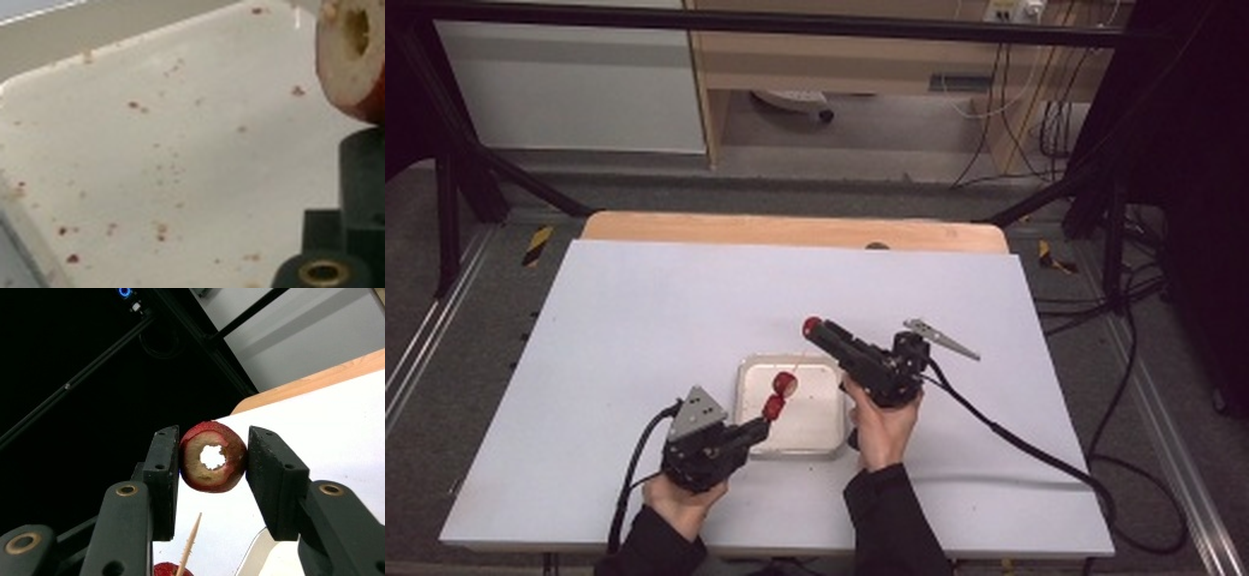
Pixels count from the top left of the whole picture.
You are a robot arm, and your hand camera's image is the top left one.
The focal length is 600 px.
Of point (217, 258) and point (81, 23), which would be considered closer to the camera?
point (217, 258)

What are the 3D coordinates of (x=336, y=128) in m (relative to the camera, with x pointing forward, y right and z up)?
(0.206, 0.050, 0.005)

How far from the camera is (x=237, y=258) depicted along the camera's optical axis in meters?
0.171

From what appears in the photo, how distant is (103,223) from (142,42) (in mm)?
80

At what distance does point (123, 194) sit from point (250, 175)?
3.9cm

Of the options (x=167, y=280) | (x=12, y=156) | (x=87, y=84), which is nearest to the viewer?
(x=167, y=280)

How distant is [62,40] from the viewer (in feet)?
0.718

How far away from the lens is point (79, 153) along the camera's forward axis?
0.194 metres

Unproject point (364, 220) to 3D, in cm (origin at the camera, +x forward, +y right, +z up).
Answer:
(7.4, 2.2, -1.0)

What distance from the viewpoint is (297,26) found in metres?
0.242

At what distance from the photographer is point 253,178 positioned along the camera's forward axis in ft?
0.624

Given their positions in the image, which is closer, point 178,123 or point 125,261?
point 125,261

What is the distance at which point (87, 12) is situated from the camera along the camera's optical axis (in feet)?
0.721

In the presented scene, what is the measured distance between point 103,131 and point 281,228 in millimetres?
65

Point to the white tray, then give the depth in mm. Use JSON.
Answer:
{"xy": [20, 84], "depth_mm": 213}

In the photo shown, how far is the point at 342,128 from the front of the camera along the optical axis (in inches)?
8.13

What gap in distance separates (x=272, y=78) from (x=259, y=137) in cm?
3.0

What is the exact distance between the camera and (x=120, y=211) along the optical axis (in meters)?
0.181
